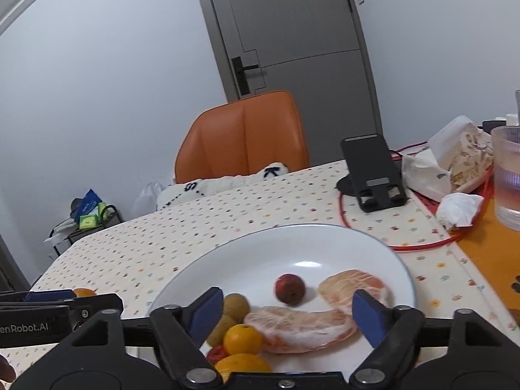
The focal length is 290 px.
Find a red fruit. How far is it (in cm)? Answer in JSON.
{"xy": [289, 287], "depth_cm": 22.6}
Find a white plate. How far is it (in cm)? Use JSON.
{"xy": [247, 266], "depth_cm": 27.6}
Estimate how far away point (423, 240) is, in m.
0.267
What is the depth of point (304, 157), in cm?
69.5
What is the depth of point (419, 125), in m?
1.202
